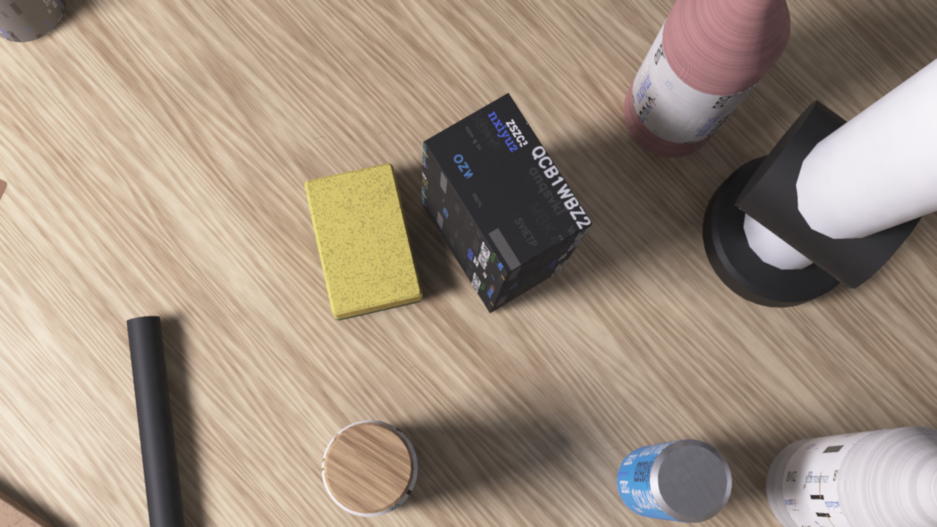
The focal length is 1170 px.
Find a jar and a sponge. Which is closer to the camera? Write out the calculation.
Jar: at (370, 468), depth ≈ 74.3 cm
Sponge: at (363, 241), depth ≈ 86.7 cm
Depths: 74.3 < 86.7
Answer: jar
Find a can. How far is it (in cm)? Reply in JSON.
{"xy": [675, 481], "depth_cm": 74.4}
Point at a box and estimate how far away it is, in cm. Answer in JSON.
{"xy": [500, 202], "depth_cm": 73.7}
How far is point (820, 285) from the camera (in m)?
0.875
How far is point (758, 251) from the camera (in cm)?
87.0
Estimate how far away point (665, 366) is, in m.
0.893
